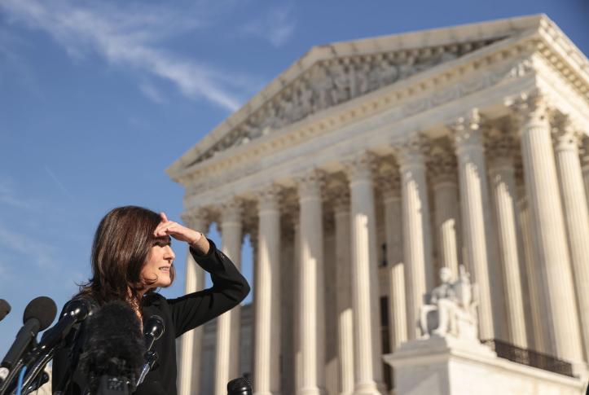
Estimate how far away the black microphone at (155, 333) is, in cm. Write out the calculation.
Edge pixels: (163, 319), (146, 347)
Actual size across the line of sight ≈ 13.5 cm
Apparent size = √((163 - 146)² + (347 - 319)²) = 33 px
Focal length ≈ 700 px
Distance from the camera = focal length · actual size / apparent size = 700 · 13.5 / 33 = 286.4 cm
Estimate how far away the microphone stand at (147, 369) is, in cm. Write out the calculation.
Edge pixels: (149, 351), (136, 387)
Actual size across the line of sight ≈ 15.1 cm
Apparent size = √((149 - 136)² + (387 - 351)²) = 38 px
Distance from the camera = focal length · actual size / apparent size = 700 · 15.1 / 38 = 278.2 cm
